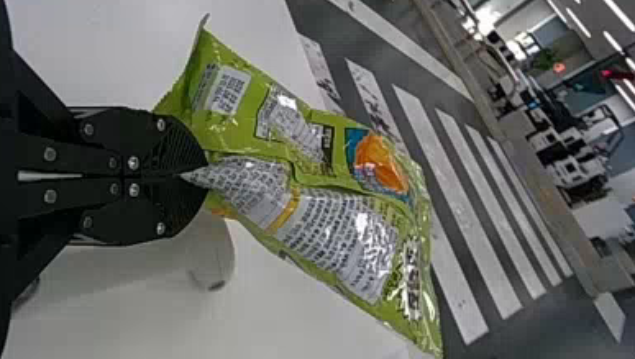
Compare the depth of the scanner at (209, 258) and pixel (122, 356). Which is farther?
The scanner at (209, 258).
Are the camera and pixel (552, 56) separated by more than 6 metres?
Yes.
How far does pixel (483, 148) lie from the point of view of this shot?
4.95 metres.
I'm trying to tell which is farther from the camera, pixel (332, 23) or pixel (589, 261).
Pixel (589, 261).
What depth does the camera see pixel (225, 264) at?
0.37 metres.
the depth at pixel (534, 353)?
2.74 metres.
